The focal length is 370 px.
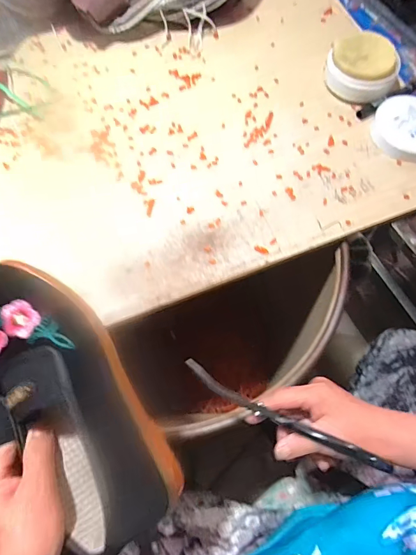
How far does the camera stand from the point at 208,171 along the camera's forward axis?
0.519 meters

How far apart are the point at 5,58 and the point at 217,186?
1.374ft

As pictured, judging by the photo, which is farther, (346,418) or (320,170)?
(320,170)

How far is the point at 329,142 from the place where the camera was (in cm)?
54.2

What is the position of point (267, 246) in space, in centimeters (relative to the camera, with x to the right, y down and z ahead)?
(7.7, -4.0, 48.0)

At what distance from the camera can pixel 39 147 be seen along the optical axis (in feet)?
1.728

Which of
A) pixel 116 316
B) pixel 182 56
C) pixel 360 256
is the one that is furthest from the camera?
pixel 360 256

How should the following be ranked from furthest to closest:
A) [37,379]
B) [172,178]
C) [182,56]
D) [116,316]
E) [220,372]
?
[220,372], [182,56], [172,178], [116,316], [37,379]

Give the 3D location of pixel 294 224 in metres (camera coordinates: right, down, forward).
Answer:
(0.116, -0.071, 0.495)

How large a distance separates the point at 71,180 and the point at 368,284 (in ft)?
2.839

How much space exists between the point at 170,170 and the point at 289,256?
0.670 ft

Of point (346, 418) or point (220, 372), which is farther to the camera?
point (220, 372)

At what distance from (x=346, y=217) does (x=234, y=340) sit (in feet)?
1.711

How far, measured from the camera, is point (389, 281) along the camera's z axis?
1030mm

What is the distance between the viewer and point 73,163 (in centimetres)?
51.3

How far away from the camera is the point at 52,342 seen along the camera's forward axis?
266mm

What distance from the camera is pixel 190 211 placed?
19.50 inches

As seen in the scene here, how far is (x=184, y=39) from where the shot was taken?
0.609m

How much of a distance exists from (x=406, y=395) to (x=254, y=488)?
47.3cm

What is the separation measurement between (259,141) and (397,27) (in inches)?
15.58

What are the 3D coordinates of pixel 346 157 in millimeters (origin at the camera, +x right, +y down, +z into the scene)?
(202, -174, 538)

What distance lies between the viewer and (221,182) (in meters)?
0.513
